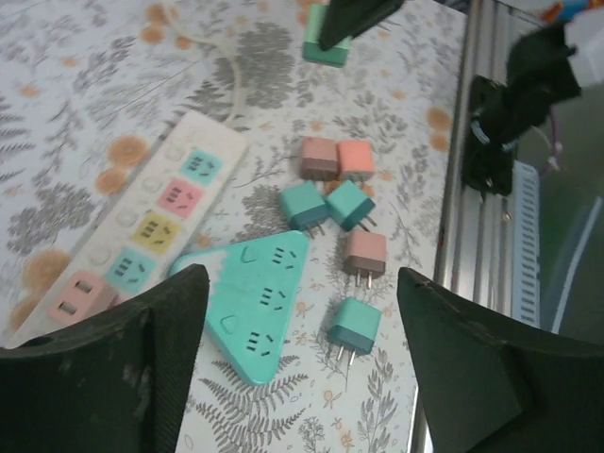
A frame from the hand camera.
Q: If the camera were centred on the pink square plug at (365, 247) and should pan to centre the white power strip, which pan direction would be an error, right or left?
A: Right
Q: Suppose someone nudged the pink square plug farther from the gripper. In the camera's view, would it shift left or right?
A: Right
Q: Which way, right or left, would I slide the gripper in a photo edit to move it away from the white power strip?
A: Right
